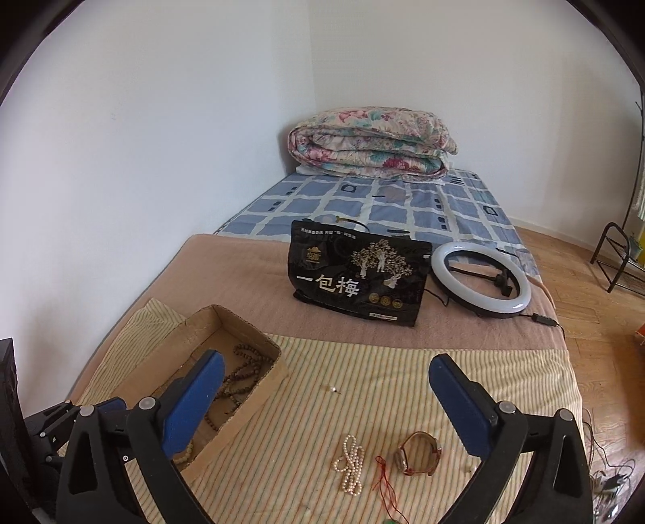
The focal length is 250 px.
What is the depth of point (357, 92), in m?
1.16
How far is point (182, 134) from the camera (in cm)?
52.3
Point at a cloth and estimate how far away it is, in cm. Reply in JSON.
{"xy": [375, 142], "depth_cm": 93.8}
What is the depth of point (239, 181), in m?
0.83
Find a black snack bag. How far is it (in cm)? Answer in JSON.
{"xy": [366, 275], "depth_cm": 40.1}
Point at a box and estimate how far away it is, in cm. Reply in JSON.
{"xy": [213, 328], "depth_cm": 40.4}
